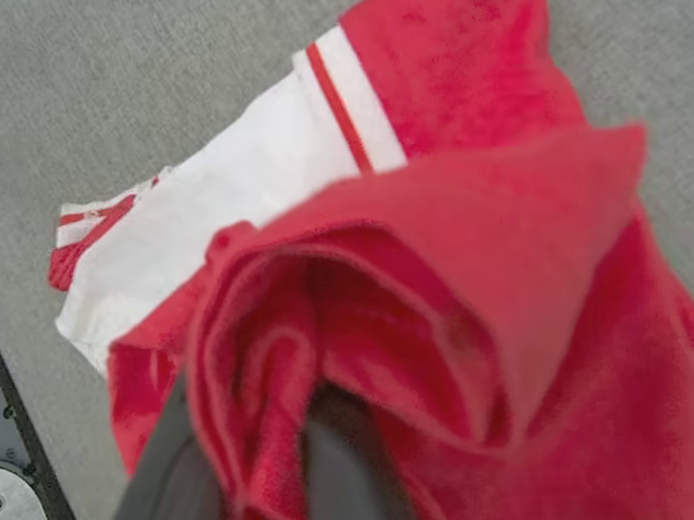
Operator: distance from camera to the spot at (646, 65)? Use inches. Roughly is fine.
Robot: approximately 7 inches
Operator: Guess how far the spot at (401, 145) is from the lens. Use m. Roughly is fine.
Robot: approximately 0.17 metres
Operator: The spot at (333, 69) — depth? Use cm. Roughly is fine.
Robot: approximately 17 centimetres
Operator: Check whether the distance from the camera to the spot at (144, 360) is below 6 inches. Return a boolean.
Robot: true
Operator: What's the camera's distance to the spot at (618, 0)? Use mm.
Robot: approximately 189 millimetres
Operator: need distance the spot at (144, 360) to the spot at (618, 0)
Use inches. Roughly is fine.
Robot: approximately 7 inches
